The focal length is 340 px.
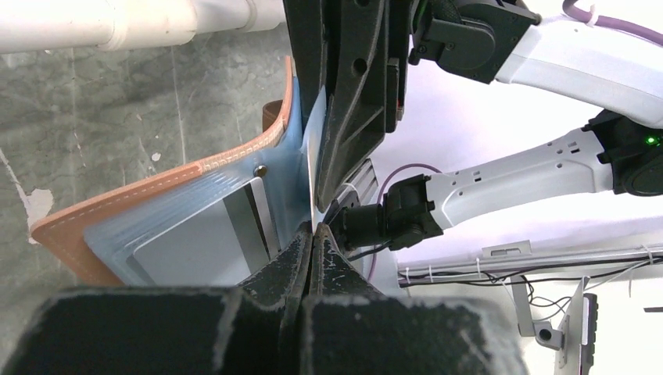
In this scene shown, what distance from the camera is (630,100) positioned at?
0.974ft

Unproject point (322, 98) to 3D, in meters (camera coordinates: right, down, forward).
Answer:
(-0.004, -0.050, 0.184)

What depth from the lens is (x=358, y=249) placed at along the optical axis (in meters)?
0.56

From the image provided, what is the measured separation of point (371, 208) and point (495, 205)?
167 mm

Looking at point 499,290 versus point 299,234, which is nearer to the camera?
point 299,234

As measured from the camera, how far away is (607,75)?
28.0 cm

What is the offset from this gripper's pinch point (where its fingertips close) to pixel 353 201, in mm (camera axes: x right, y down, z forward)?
(47, 3, 445)

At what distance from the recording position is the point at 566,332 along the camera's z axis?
0.71 m

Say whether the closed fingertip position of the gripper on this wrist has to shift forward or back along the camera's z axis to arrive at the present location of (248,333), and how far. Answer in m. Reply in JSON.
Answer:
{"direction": "back", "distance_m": 0.109}

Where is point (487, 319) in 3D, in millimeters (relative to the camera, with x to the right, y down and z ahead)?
(15, 13, 33)

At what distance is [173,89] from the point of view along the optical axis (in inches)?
10.41

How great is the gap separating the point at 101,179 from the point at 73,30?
0.284 ft

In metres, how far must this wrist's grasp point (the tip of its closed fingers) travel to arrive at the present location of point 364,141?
0.09

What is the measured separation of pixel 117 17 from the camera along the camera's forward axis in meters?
0.16

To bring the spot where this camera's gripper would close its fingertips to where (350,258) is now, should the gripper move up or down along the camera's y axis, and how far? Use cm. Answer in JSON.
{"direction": "down", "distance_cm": 8.9}

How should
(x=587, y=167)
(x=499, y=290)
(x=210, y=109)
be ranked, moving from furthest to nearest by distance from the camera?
(x=499, y=290) → (x=587, y=167) → (x=210, y=109)

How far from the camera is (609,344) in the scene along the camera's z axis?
792 millimetres

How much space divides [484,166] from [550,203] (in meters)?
0.40

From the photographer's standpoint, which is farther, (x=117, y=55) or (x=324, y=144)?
(x=117, y=55)

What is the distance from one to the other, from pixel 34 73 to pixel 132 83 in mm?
59

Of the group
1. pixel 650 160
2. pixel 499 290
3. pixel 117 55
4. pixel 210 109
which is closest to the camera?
pixel 117 55

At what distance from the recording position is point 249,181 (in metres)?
0.15

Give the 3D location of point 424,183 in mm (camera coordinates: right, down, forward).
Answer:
(131, -8, 470)

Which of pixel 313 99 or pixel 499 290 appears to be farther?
pixel 499 290

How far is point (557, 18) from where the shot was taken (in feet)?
0.86

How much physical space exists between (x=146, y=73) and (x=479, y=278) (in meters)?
0.76

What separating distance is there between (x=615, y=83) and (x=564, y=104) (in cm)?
38.4
